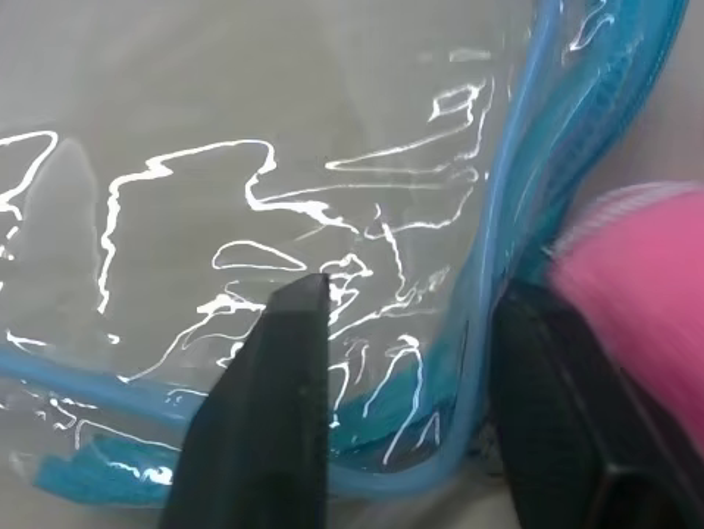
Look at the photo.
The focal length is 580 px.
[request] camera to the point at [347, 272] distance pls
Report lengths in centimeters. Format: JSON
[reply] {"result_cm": 11.2}
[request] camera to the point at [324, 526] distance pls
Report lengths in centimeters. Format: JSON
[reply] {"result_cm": 6.9}
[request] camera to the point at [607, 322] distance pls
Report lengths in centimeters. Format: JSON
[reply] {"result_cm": 7.6}
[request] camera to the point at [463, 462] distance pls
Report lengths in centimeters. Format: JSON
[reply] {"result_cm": 9.3}
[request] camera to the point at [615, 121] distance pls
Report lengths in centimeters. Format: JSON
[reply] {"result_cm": 9.2}
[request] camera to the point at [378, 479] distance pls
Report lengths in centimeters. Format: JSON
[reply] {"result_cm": 8.4}
